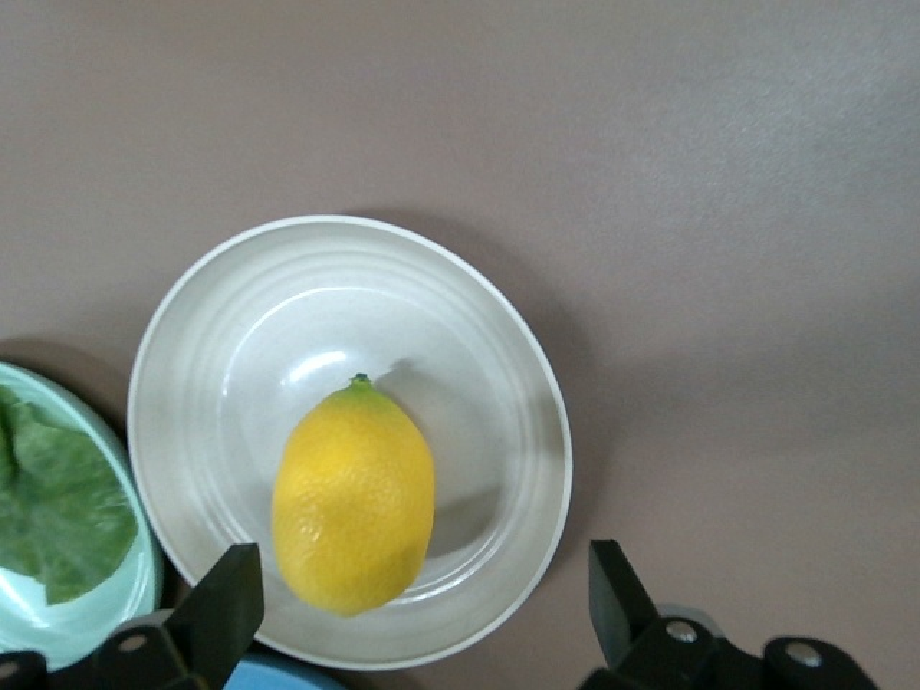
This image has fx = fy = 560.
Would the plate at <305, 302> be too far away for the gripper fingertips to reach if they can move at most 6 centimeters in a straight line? yep
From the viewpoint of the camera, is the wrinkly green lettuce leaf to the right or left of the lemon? left
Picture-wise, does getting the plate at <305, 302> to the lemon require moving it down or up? down
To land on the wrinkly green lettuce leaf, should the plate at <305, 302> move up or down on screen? down
